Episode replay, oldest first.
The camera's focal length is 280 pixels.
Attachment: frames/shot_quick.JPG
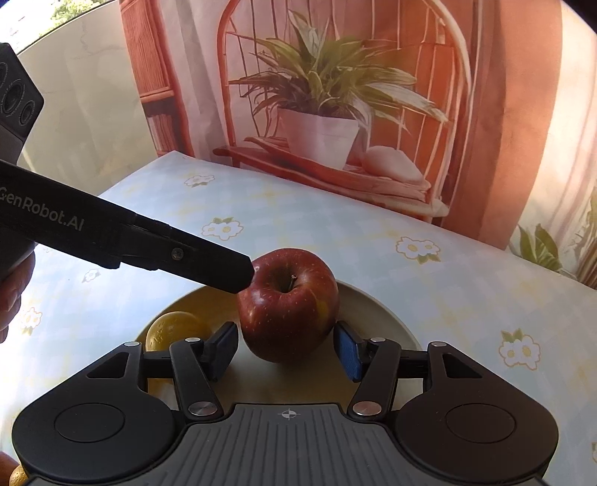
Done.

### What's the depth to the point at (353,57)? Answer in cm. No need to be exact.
About 27 centimeters.

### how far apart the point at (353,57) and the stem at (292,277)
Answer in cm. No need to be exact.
About 30 centimeters.

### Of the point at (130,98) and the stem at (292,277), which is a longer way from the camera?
The point at (130,98).

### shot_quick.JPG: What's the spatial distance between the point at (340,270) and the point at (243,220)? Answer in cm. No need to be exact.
About 12 centimeters.

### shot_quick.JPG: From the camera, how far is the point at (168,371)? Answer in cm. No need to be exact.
About 9 centimeters.

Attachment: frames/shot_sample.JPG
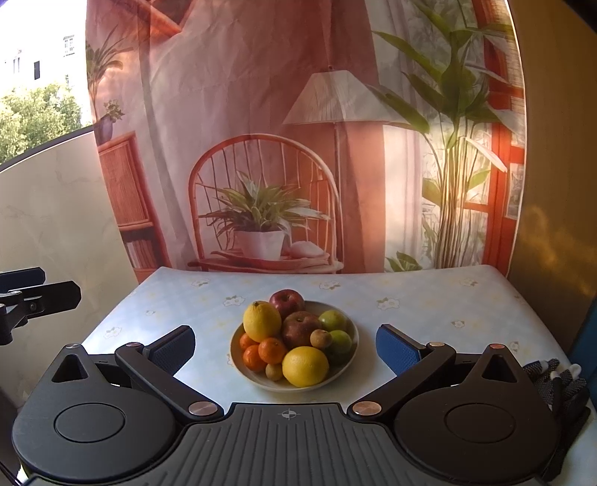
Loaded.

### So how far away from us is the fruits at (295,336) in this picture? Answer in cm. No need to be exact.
About 37 centimeters.

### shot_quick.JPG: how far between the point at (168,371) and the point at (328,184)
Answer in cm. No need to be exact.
About 40 centimeters.

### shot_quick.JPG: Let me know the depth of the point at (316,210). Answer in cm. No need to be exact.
About 30 centimeters.

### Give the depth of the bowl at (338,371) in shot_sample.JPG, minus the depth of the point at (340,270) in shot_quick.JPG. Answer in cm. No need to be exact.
12 centimeters.

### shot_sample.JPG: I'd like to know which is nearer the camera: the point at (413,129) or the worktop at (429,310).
The worktop at (429,310).

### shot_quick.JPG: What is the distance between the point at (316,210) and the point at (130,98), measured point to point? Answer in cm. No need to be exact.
About 81 centimeters.

